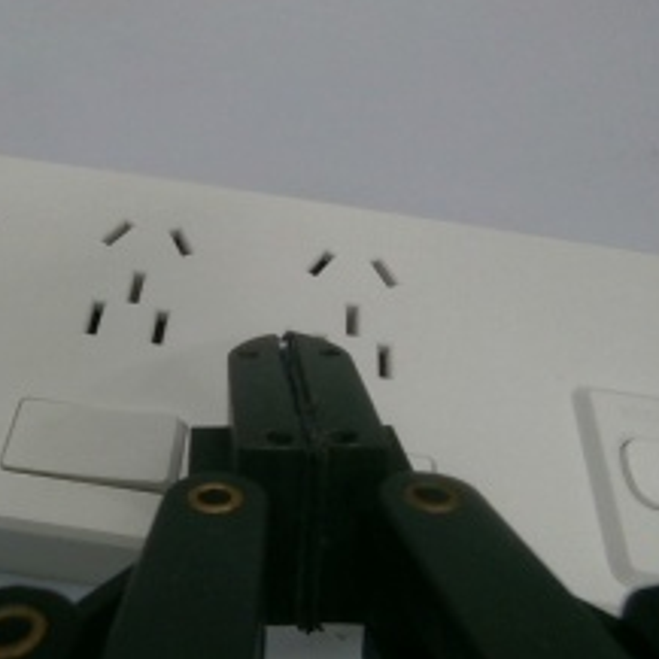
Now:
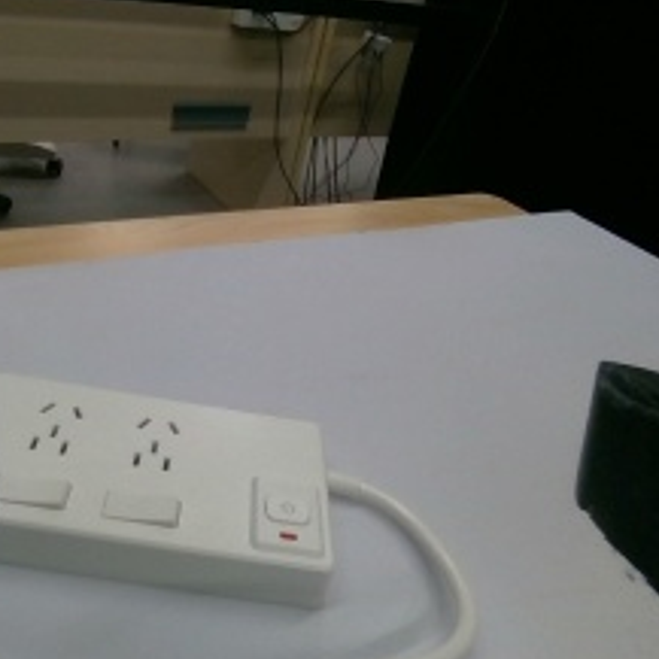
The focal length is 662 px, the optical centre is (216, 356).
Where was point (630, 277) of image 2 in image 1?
out of view
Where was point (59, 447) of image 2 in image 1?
[149, 326]
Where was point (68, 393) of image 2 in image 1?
[158, 199]
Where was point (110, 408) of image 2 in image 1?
[248, 230]
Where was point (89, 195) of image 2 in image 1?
out of view
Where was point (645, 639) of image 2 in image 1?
out of view
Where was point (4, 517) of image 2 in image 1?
[38, 516]
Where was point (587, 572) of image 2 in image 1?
out of view
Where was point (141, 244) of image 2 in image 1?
out of view
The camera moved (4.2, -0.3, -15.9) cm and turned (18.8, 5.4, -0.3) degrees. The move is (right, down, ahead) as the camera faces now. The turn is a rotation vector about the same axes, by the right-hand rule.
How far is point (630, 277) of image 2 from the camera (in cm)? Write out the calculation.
Same point in image 1: out of view, so can't triangulate
Estimated depth ≈ 58.6 cm
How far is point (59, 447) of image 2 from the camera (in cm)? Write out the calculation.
Same point in image 1: (149, 326)
Lens distortion: small
Corrected for the turn = (149, 326) rotated by (-18.8, -5.4, 0.3) degrees = (80, 549)
Parallax in y = 549 - 447 = 102 px
Pixels from centre = 549 - 356 = 193 px
Depth = (focal length * move down - pixels from centre * move ahead) / parallax = (662 * (-0.3) - 193 * (-15.9)) / 102 = (-198.6 - (-3068.7)) / 102 = 2870.1 / 102 = 28.1 cm
